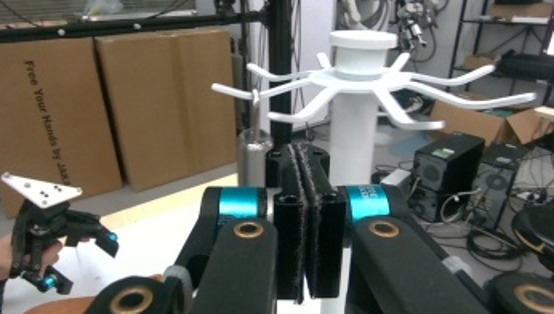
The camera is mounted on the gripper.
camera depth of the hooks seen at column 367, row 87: 14 centimeters
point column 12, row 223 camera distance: 190 centimeters
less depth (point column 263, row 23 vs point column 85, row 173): point column 263, row 23
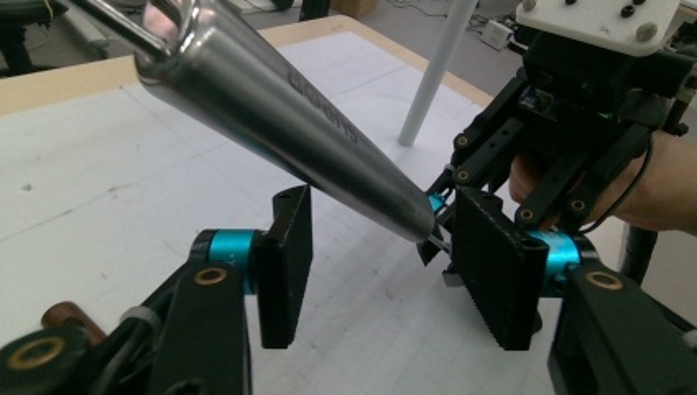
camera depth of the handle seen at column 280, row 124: 8 centimeters
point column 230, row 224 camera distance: 29 centimeters
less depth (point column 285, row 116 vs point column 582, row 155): point column 285, row 116
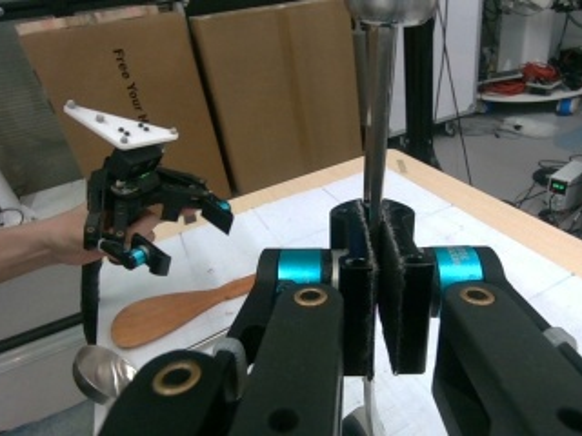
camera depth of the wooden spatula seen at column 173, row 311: 49 centimeters
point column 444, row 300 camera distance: 7 centimeters
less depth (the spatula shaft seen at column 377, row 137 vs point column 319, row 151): the spatula shaft seen at column 377, row 137
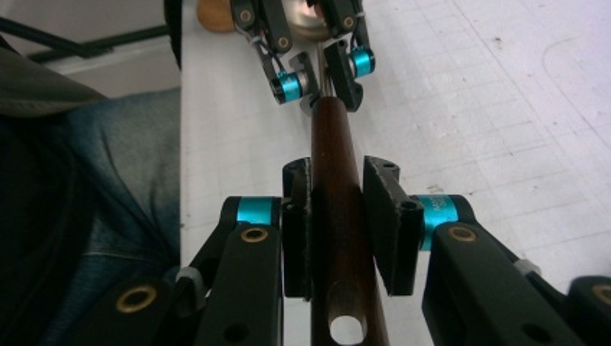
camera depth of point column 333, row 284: 8 centimeters
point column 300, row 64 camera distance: 17 centimeters
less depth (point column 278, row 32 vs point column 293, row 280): point column 293, row 280
